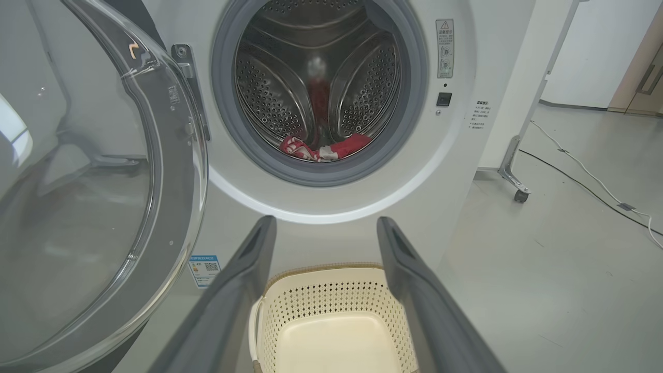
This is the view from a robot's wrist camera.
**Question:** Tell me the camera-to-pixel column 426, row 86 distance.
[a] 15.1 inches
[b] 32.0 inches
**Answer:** [a] 15.1 inches

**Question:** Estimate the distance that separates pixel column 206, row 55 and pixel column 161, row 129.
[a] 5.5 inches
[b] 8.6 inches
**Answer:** [a] 5.5 inches

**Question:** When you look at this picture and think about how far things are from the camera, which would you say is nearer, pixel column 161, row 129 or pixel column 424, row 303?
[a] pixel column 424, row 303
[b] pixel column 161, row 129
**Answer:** [a] pixel column 424, row 303

